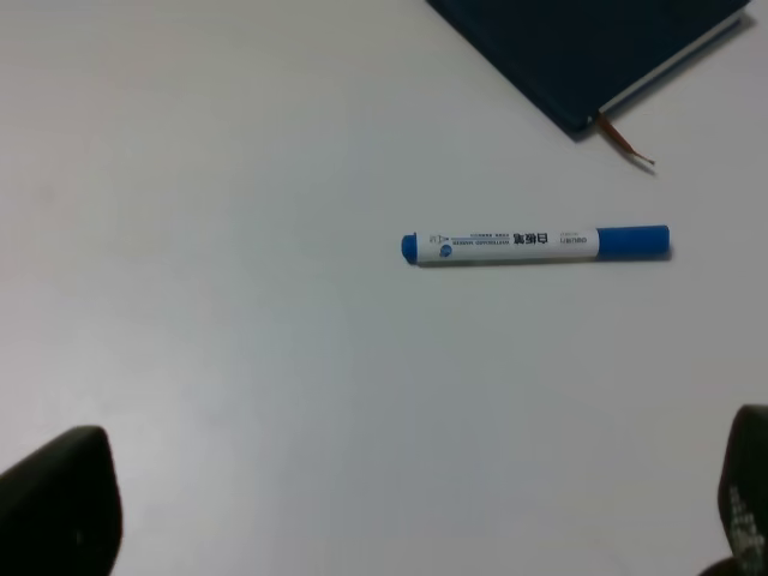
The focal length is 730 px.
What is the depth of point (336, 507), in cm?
34.1
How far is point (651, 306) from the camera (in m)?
0.387
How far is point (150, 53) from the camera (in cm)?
45.4
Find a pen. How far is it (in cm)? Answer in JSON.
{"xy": [639, 240], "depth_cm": 39.0}
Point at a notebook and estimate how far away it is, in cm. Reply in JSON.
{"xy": [577, 57], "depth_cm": 43.7}
